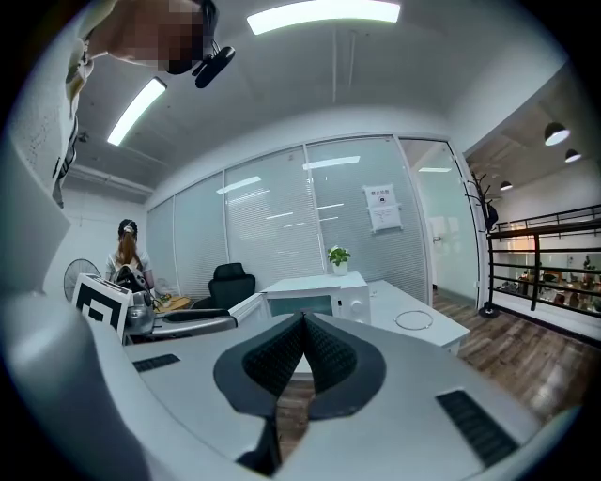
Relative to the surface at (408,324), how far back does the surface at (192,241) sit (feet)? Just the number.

4.2

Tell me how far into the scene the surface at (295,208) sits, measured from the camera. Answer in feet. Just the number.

5.1

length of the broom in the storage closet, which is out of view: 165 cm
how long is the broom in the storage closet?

the broom is 165 cm long.

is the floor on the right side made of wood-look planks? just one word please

yes

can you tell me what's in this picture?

a fisheye view from a gripper in an office-like room, with a white microwave on a table, frosted glass partitions behind it, and a couple of people nearby.

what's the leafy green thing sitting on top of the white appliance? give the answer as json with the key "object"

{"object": "potted plant"}

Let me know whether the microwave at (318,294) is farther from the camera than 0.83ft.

yes

